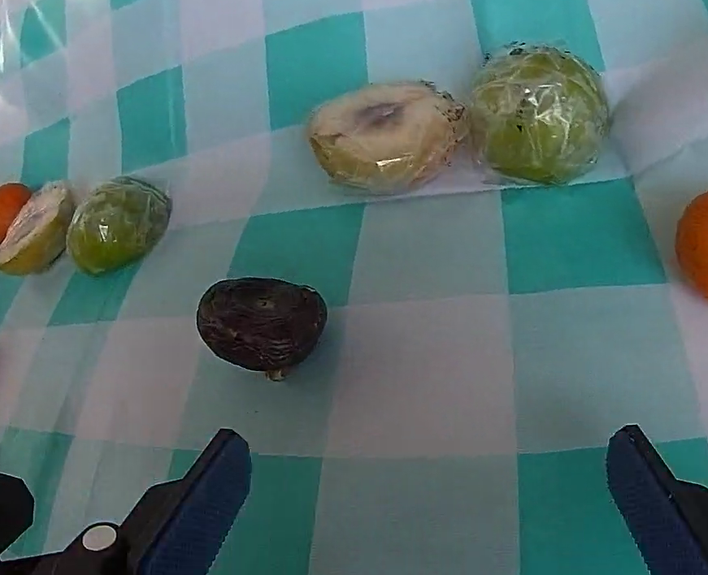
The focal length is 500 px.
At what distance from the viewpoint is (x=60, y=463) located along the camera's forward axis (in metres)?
0.17

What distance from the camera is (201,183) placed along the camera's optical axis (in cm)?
26.1

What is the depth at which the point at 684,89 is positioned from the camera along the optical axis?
0.15 m

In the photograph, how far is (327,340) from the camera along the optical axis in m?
0.17

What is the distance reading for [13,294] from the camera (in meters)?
0.27

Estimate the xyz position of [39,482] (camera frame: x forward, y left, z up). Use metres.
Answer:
(0.169, 0.136, -0.078)

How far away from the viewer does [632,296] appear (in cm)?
14.8

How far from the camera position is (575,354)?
0.14 metres

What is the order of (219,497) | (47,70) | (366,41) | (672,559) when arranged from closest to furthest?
(672,559) → (219,497) → (366,41) → (47,70)

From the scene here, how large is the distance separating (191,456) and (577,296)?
0.463 ft

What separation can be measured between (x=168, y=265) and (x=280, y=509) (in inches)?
5.32

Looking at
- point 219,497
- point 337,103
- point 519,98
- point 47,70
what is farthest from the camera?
point 47,70

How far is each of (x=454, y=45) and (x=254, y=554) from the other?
0.23 meters

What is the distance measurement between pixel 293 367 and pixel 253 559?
0.217 feet

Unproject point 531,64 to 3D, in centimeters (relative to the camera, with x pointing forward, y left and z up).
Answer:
(17.2, -6.6, 8.8)

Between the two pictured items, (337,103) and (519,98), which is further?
(337,103)

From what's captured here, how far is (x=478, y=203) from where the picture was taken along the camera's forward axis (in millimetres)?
195

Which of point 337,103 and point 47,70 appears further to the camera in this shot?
point 47,70

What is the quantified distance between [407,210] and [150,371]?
12.3 centimetres

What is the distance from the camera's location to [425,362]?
15.6cm

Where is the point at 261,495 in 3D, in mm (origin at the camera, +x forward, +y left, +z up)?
(142, 30, -63)

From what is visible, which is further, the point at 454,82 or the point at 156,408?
the point at 454,82

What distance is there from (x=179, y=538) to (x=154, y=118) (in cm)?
26.8
